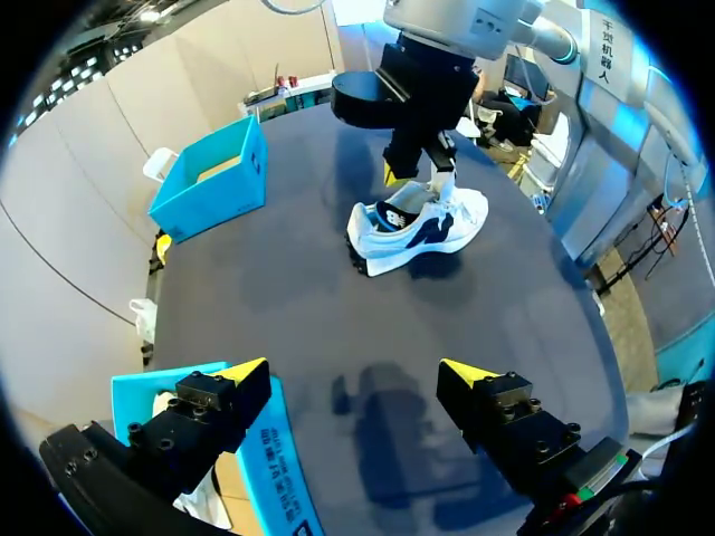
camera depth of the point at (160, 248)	149.9 cm.
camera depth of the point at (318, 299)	39.8 cm.
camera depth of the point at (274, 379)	32.5 cm.
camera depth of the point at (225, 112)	189.4 cm.
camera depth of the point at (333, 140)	67.0 cm.
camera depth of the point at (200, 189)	43.3 cm.
